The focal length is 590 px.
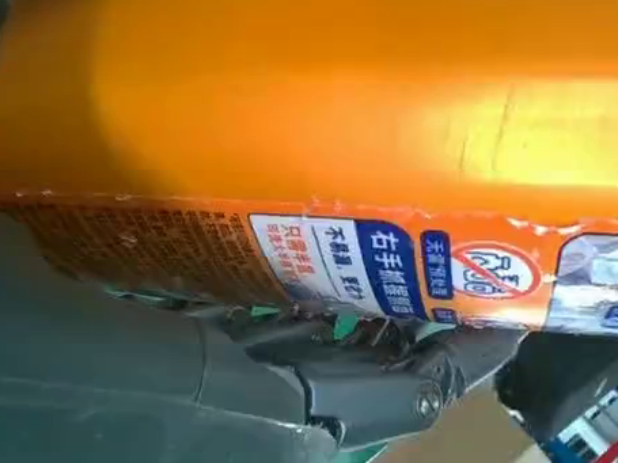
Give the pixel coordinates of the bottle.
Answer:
(492, 78)

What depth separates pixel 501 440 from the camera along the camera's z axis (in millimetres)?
759

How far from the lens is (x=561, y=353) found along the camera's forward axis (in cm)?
79.9

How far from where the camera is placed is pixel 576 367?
792mm

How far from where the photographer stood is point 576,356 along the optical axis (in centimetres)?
79.4

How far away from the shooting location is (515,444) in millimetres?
750
